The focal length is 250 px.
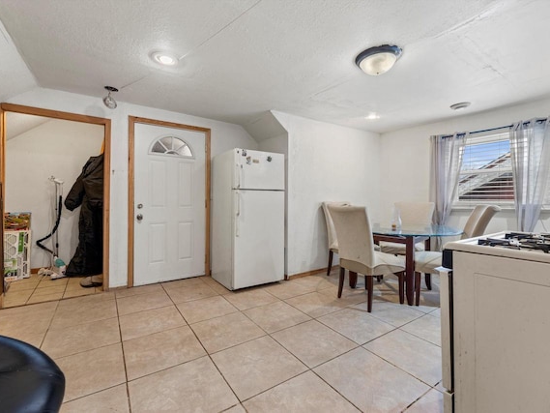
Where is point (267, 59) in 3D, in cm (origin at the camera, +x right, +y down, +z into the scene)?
(-7, -122, 209)

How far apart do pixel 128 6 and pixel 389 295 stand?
3.40m

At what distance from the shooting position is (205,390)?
1.45m

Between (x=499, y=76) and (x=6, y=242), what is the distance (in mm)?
5932

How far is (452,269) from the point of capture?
1073 mm

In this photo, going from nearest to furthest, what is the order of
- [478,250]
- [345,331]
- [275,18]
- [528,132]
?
1. [478,250]
2. [275,18]
3. [345,331]
4. [528,132]

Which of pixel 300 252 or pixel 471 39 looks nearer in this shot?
pixel 471 39

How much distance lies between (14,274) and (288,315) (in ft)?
12.1

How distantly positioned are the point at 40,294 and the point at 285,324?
110 inches

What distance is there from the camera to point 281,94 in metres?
2.79

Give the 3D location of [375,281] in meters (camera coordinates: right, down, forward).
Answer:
(1.34, 1.00, 3.39)

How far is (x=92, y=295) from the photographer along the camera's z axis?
110 inches

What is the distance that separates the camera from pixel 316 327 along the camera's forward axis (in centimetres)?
217

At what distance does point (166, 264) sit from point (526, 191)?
4.45 metres

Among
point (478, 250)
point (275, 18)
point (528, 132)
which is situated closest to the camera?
point (478, 250)

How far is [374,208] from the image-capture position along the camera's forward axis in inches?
178

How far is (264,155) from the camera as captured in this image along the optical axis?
314 centimetres

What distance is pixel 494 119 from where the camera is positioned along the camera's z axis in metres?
3.30

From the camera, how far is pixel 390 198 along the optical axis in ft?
14.6

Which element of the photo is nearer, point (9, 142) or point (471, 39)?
point (471, 39)

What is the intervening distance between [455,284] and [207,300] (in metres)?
2.34

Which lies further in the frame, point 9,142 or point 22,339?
point 9,142

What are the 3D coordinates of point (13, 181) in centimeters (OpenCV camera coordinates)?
(-370, -36, 352)
